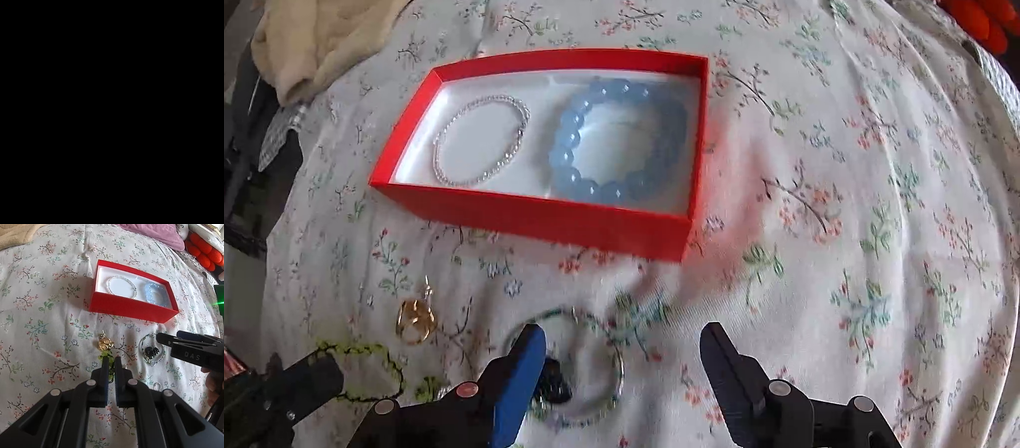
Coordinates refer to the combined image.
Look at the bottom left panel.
how far away is the black charm seen at [151, 351] from the camera in this shot 0.214 meters
Estimate depth: pixel [142, 281]. 0.230 meters
What's the distance between the gold earring seen at [105, 343] and pixel [59, 266]? 0.210 meters
Judging from the image, how far is pixel [80, 395] from the black charm seen at [151, 351]? 0.177 meters
